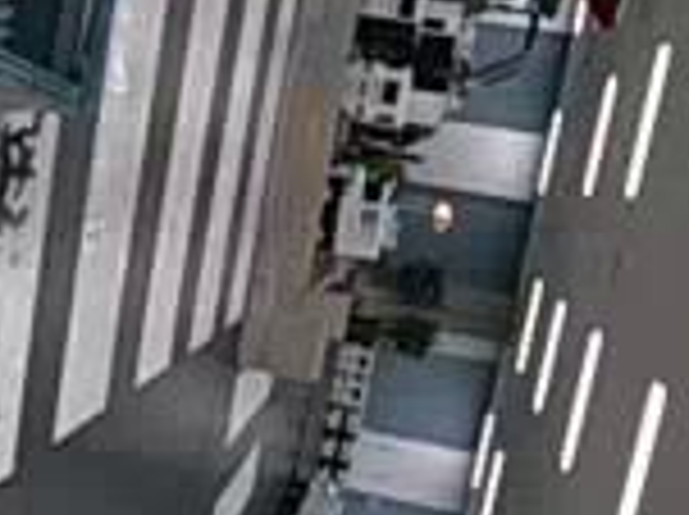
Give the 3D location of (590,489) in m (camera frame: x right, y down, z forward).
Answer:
(1.834, 1.777, 7.715)

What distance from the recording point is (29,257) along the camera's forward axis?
9.019ft

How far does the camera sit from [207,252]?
5.124m

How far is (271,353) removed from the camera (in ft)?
22.503

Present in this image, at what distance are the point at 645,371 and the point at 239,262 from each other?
2887 millimetres

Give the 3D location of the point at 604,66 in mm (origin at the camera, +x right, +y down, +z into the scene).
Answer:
(2807, -2091, 11673)

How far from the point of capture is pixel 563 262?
1146.6 centimetres

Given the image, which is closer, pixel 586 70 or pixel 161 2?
pixel 161 2

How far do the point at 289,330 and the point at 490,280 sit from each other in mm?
8966

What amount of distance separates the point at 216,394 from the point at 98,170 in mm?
3176

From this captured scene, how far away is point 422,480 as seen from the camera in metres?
15.671

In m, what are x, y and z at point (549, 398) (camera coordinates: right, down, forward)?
(2.042, 1.459, 10.383)

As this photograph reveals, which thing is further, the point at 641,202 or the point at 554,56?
the point at 554,56

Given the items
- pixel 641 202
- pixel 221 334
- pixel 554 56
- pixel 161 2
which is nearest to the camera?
pixel 161 2

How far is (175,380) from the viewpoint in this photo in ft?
16.049

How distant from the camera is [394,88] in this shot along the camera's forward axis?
9391mm

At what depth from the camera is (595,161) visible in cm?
1066.6

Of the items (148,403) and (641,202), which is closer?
(148,403)

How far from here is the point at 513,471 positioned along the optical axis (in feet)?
37.359

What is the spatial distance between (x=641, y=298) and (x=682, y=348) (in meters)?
1.375

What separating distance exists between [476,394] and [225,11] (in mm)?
11859

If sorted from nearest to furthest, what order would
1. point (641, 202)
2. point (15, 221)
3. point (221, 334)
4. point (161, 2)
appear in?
1. point (15, 221)
2. point (161, 2)
3. point (221, 334)
4. point (641, 202)

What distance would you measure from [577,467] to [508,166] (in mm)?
7683
